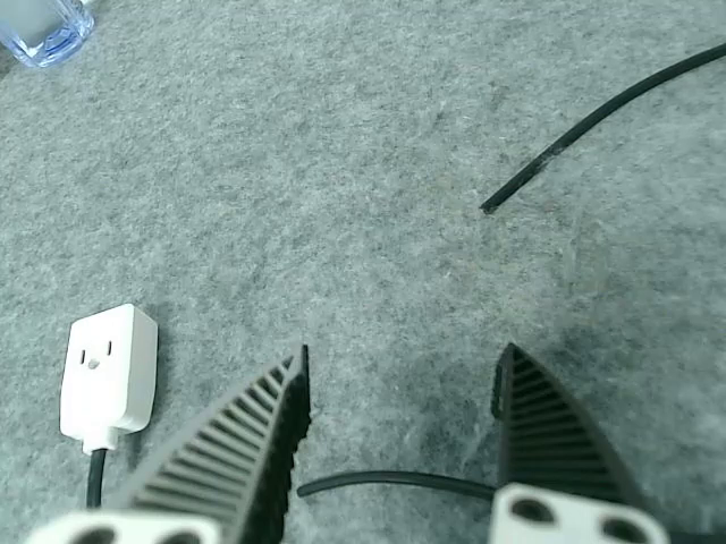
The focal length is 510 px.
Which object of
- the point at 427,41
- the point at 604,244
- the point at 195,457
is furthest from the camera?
the point at 427,41

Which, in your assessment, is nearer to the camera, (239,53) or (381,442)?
(381,442)

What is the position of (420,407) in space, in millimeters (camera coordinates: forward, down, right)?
(164, 43, 19)

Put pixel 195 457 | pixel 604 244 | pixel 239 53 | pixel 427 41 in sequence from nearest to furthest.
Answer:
pixel 195 457 < pixel 604 244 < pixel 427 41 < pixel 239 53

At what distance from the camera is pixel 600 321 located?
6.33 inches

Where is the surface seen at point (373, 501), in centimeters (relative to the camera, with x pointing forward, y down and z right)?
(15.5, 6.9, 0.4)

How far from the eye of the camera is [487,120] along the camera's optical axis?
0.204 meters

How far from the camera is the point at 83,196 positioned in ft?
0.807

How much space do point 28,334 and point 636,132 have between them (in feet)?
0.832

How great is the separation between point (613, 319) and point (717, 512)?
0.058m

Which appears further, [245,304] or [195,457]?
[245,304]

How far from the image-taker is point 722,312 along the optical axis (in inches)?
6.04

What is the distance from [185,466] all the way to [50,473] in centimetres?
13.7

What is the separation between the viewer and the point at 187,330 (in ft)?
0.649

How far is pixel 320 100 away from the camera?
0.764 ft

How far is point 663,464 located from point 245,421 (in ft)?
0.381

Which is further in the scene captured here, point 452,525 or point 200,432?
point 452,525

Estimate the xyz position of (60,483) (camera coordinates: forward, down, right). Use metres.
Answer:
(0.184, 0.075, -0.107)

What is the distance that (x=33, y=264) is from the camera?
9.24 inches

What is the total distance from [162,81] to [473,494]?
247 millimetres

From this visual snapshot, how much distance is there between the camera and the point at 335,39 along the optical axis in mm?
248

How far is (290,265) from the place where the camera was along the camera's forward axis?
19.9cm

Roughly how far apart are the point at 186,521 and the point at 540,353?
122 mm
